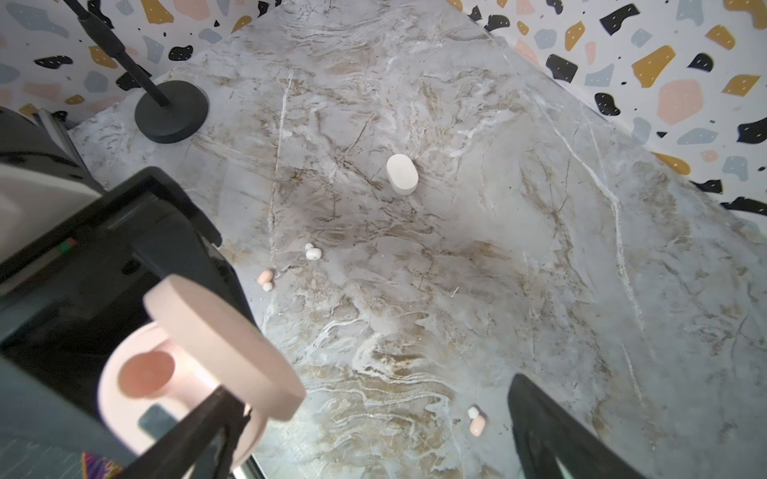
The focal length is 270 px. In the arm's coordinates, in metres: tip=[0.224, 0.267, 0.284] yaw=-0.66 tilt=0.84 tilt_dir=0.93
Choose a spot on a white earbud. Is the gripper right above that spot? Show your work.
White earbud: at (312, 252)
Where the gripper would land: (382, 361)
Gap right in the picture: about -0.096 m
Gap up in the picture: about 0.133 m
Picture right, in the arm's axes = (cos(yaw), sin(yaw)) = (cos(-0.66), sin(-0.66)) = (0.790, -0.613)
Picture up, in the arm's axes = (-sin(yaw), cos(yaw)) = (0.613, 0.790)
Move = gap right * picture right + gap up * picture up = -0.096 * (0.790, -0.613) + 0.133 * (0.613, 0.790) = (0.006, 0.164) m
Target = tip + move = (0.224, 0.267) + (0.006, 0.164) = (0.230, 0.431) m
Distance to move = sqrt(0.006^2 + 0.164^2) = 0.164 m
Lined up (within 0.02 m)? 0.164 >= 0.02, so no
